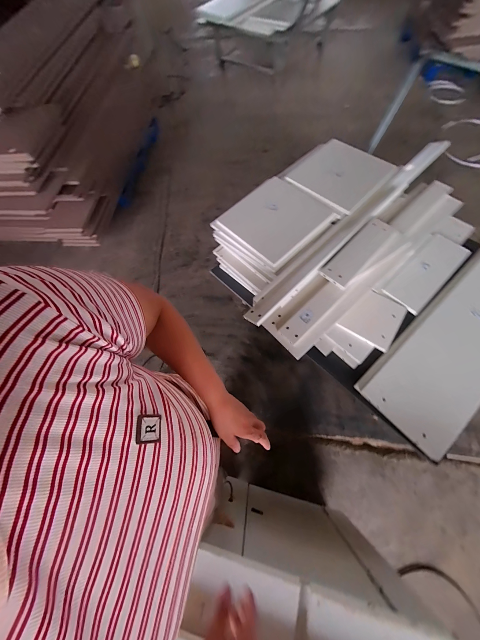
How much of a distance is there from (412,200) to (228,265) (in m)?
0.962

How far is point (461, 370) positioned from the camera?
916mm

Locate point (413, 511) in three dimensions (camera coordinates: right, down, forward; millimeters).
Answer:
(902, 997, 1189)

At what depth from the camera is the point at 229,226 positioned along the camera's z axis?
1132 millimetres

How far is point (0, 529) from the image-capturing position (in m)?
0.130

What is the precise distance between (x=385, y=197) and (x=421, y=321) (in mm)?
630

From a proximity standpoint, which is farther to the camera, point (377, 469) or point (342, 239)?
point (377, 469)

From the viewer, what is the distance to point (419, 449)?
85.7 cm

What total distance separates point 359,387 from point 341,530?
60.8 cm

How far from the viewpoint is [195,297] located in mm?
1788

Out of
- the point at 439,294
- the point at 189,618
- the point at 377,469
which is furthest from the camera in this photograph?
the point at 377,469

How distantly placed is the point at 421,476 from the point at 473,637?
0.746m

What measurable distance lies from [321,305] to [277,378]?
0.717 meters

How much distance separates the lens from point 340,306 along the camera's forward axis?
36.49 inches

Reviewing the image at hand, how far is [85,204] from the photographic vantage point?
1.812 meters

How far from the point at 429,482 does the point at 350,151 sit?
5.707 ft

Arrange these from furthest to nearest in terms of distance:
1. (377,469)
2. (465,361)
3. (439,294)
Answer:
(377,469) → (439,294) → (465,361)

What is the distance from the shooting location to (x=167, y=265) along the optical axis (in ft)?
6.340

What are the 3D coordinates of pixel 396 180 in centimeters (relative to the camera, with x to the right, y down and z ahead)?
(79.0, -70.5, 115.7)

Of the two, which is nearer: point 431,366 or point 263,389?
point 431,366

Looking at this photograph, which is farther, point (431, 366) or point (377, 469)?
point (377, 469)

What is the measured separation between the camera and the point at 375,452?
1.291 m

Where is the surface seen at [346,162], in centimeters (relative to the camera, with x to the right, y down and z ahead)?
(51.7, -76.4, 111.0)
